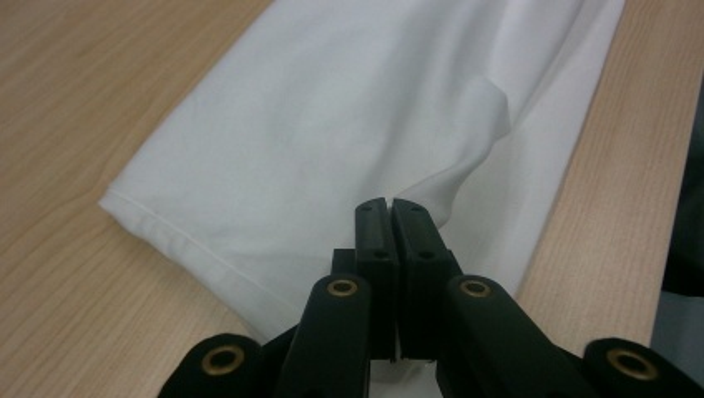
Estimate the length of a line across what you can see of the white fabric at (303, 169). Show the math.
Real span ≈ 20.2 cm
Endpoints: (125, 169), (563, 169)
Span in pixels = 563 - 125 = 438 px
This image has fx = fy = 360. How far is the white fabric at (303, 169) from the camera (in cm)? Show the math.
Distance from the camera = focal length × real span / span in pixels = 360 × 20.2 / 438 = 16.6 cm
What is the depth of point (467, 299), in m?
0.066
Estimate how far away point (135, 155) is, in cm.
18.0
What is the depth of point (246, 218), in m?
0.155
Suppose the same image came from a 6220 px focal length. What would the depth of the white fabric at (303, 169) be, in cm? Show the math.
Distance from the camera = focal length × real span / span in pixels = 6220 × 20.2 / 438 = 286.9 cm
